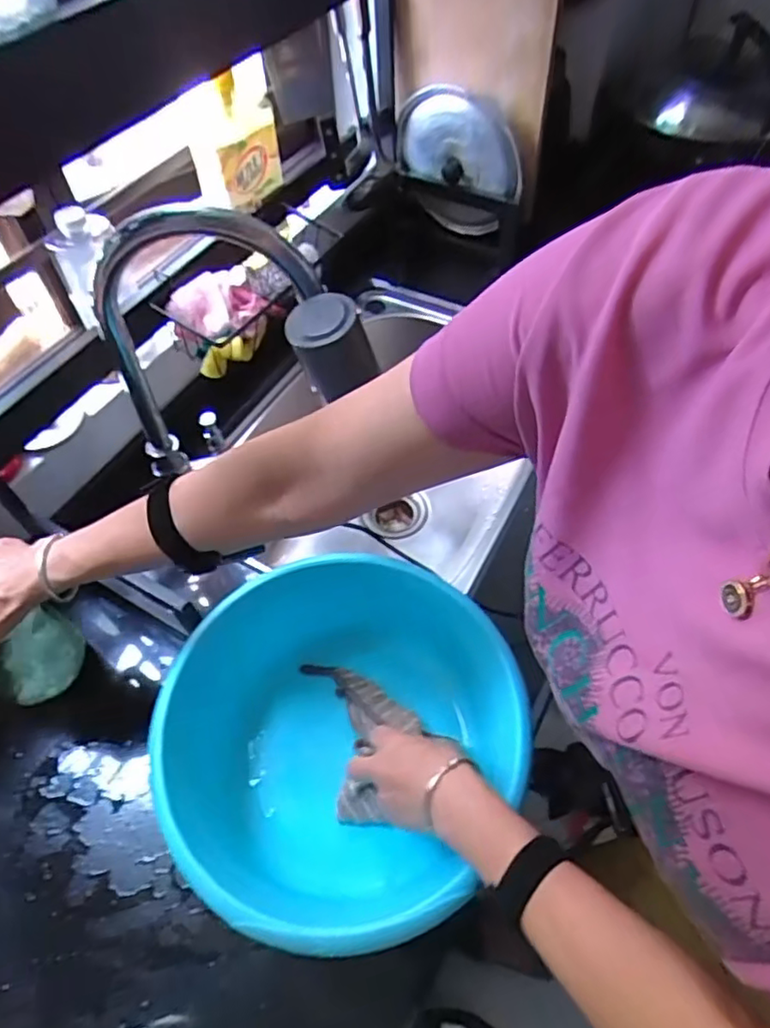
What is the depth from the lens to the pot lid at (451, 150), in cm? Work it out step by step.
Opposite edges: (458, 87), (459, 235)
True span across the view: about 22.8 cm
Apparent span = sqrt((459 - 458)^2 + (235 - 87)^2) = 148 px
Focal length: about 610 px
Depth = focal length * true span / apparent span = 610 * 22.8 / 148 = 94.0 cm
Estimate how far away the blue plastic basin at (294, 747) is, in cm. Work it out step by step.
Opposite edges: (340, 554), (340, 957)
True span across the view: about 36.5 cm
Apparent span = 957 - 554 = 403 px
Depth = focal length * true span / apparent span = 610 * 36.5 / 403 = 55.2 cm
